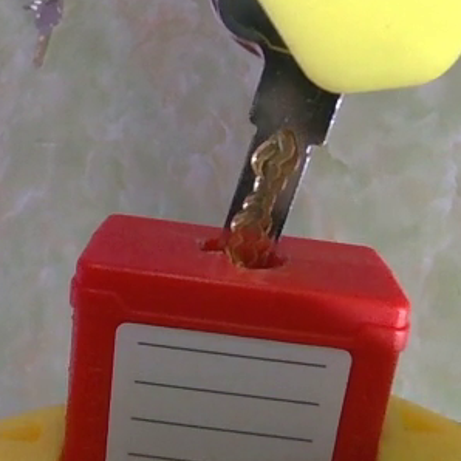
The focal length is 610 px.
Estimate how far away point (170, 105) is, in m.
0.347
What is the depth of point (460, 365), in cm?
23.2
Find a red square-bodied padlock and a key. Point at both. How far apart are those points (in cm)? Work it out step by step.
Red square-bodied padlock: at (226, 402), depth: about 7.0 cm
Key: at (291, 102), depth: about 7.1 cm
Gap across the image: about 3.6 cm
Depth gap = 7.1 - 7.0 = 0.1 cm
Straight-line distance = sqrt(gap across the image^2 + depth gap^2) = sqrt(3.6^2 + 0.1^2) = 3.6 cm
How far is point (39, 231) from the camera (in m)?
0.379
